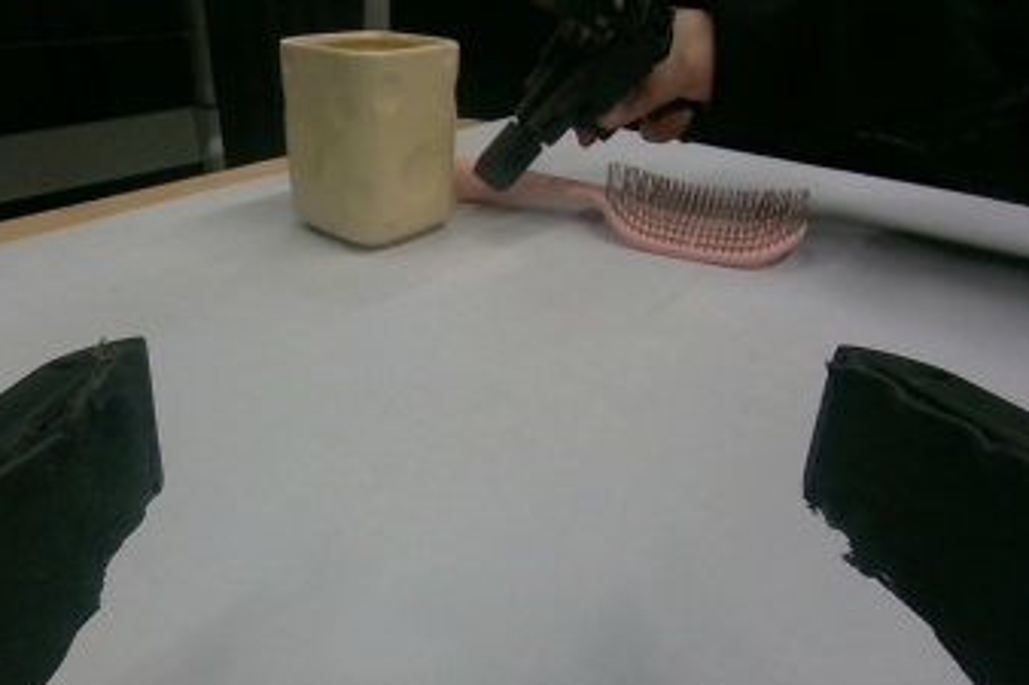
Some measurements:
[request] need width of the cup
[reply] 9.6 centimeters
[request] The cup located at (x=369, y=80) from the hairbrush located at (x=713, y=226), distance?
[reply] 23.1 centimeters
